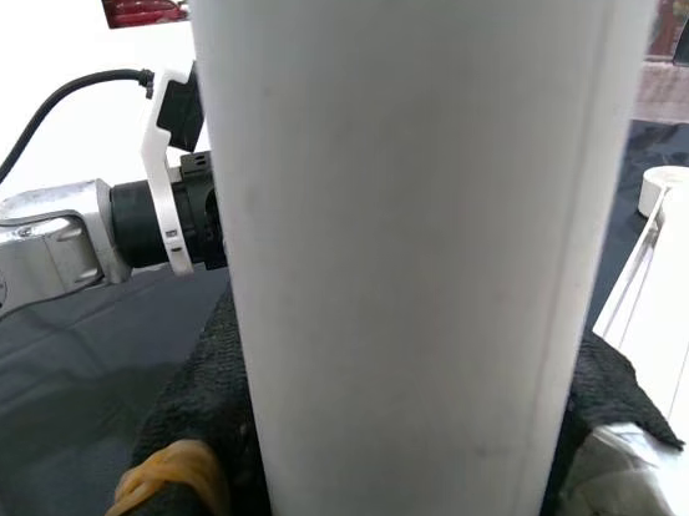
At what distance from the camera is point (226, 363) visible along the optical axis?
0.216ft

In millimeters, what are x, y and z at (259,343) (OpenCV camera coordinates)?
(-10, 10, 59)

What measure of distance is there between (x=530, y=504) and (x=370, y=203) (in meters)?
0.042

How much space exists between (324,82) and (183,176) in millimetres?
219

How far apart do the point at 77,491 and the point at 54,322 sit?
0.560 feet

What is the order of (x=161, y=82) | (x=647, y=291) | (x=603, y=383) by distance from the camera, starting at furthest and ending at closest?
(x=647, y=291), (x=161, y=82), (x=603, y=383)

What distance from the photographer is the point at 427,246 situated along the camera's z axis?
2.07 inches

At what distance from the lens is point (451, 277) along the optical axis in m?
0.054

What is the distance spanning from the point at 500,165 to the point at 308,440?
1.44 inches

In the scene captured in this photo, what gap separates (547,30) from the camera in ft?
0.149

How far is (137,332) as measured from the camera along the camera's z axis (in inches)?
14.58

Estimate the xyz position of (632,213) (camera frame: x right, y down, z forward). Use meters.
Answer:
(0.276, -0.043, 0.480)

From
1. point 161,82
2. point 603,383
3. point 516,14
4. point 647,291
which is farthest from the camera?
point 647,291

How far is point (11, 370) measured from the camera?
339 millimetres

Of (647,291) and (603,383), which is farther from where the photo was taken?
(647,291)

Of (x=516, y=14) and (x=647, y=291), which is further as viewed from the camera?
(x=647, y=291)

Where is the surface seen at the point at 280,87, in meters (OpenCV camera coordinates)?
(-0.006, -0.017, 0.049)

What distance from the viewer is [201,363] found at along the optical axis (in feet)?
0.220

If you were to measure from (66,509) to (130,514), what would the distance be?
0.241 meters

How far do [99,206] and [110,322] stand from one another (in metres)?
0.162

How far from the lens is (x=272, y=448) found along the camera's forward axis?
2.34 inches

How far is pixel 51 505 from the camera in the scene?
252mm

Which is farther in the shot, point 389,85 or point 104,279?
point 104,279
